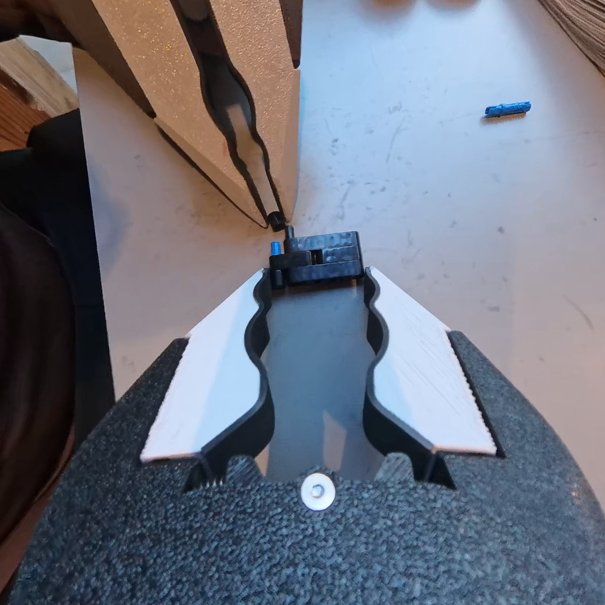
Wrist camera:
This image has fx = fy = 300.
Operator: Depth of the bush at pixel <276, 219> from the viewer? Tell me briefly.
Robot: Depth: 6.2 inches.
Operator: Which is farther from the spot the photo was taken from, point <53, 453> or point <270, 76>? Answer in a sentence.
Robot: I think point <53, 453>.
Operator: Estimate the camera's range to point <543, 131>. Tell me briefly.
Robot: Depth: 6.2 inches.
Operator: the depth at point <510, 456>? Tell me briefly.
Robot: Around 2.3 inches.
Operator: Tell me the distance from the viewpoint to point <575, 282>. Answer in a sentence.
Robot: That's 5.5 inches.
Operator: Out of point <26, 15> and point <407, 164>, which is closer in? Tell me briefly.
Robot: Going with point <407, 164>.
